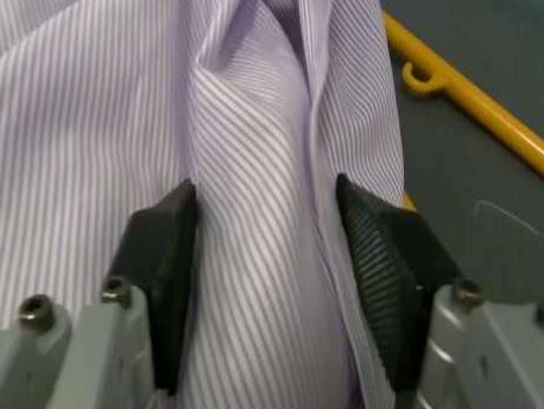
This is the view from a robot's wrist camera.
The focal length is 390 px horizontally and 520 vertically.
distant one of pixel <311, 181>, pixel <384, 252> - Pixel <311, 181>
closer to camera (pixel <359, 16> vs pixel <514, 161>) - Pixel <359, 16>
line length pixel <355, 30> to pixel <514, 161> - 0.108 meters
